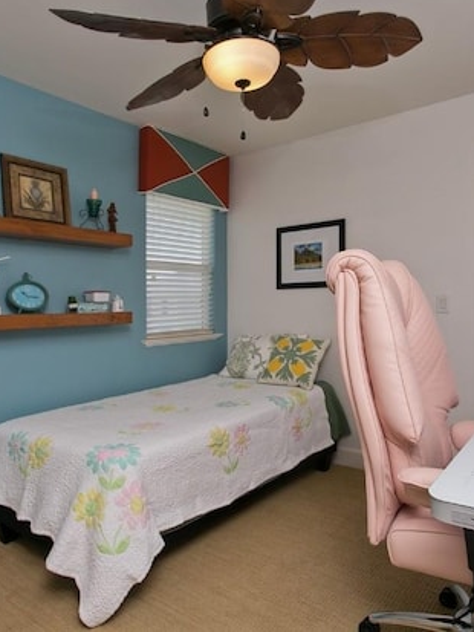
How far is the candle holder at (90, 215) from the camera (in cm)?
293.0
